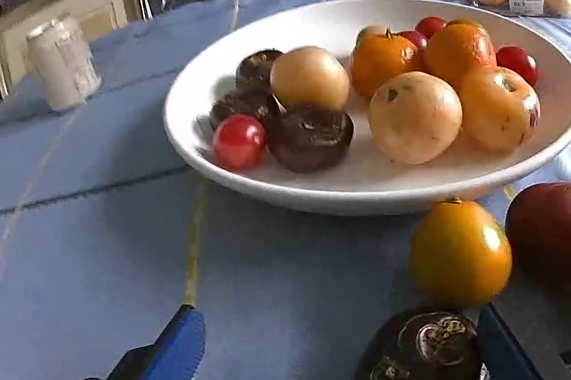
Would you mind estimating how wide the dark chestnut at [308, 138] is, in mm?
42 mm
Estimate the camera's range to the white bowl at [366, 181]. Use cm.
18.7 cm
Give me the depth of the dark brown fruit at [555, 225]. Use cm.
13.0 cm
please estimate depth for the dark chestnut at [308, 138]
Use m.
0.186 m
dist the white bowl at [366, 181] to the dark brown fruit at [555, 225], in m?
0.090 m
